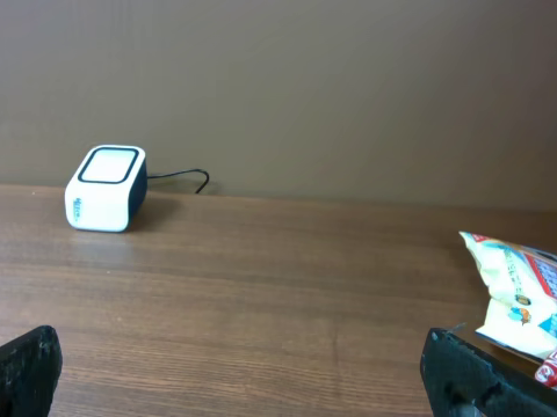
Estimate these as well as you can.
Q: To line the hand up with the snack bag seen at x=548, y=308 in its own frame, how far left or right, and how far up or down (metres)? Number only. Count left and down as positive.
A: (-0.272, 0.148)
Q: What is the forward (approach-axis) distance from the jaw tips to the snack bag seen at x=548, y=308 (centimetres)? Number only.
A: 19.4
